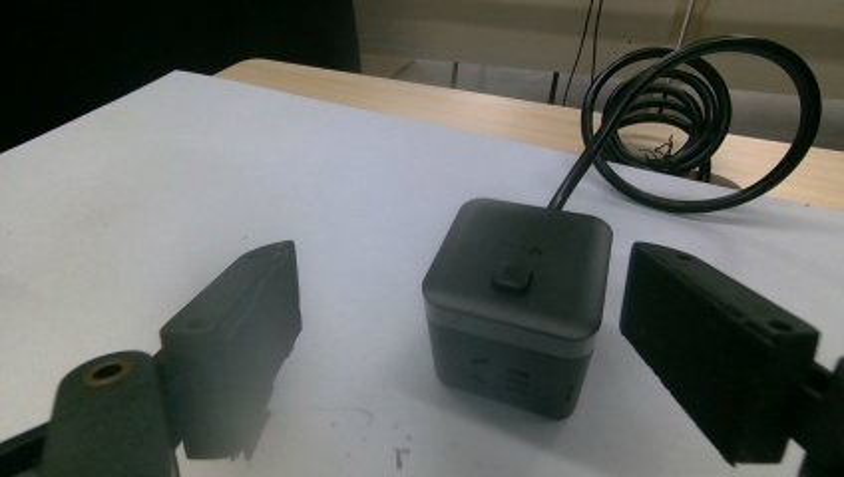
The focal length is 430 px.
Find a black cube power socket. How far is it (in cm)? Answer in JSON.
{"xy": [518, 303], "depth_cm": 14.0}
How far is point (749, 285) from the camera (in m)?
0.205
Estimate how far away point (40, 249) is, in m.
0.281
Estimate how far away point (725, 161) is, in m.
0.308
